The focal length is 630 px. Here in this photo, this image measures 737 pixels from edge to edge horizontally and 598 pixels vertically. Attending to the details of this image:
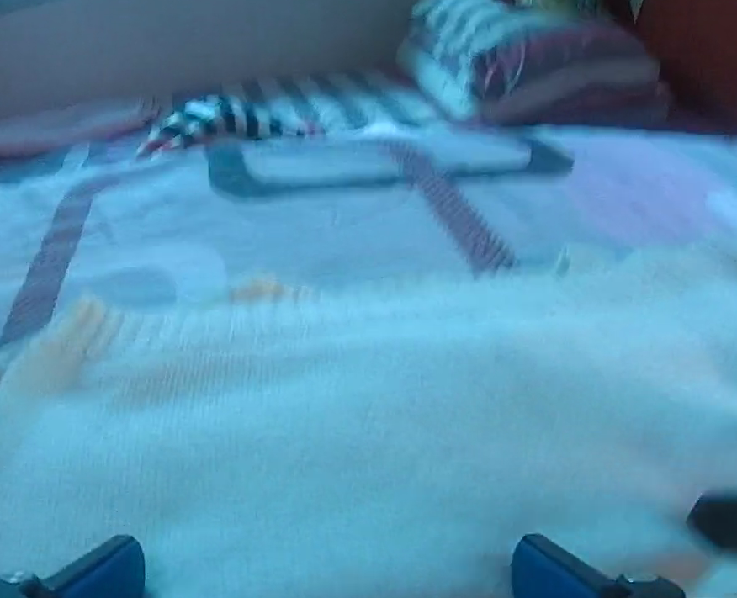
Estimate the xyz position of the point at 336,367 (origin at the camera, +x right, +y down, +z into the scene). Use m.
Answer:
(-0.012, 0.026, 0.233)

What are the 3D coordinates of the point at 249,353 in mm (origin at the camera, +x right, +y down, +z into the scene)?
(-46, 21, 240)

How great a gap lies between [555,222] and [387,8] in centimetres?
171.8

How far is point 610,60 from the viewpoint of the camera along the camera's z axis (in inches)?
51.12

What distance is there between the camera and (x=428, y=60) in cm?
159.9

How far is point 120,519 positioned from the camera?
0.17 m

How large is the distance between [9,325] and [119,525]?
15.5 centimetres

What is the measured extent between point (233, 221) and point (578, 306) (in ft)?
0.64

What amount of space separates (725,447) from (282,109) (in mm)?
1456

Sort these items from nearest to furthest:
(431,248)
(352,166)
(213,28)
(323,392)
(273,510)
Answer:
(273,510), (323,392), (431,248), (352,166), (213,28)

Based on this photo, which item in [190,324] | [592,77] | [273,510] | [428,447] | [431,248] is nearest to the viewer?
[273,510]

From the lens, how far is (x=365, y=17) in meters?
1.83

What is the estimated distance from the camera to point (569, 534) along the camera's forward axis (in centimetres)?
16.5

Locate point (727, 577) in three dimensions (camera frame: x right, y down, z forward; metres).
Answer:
(0.104, 0.074, 0.145)

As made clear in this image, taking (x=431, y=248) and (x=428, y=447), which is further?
(x=431, y=248)

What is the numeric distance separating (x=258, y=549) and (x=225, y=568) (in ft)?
0.04

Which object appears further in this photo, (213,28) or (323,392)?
(213,28)

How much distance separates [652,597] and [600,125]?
1.44 metres

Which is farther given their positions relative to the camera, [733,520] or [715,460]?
[715,460]

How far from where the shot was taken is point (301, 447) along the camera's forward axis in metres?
0.20

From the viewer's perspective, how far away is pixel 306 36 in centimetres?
181.7

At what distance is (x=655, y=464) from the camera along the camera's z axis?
0.19 meters

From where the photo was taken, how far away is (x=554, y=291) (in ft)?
0.93
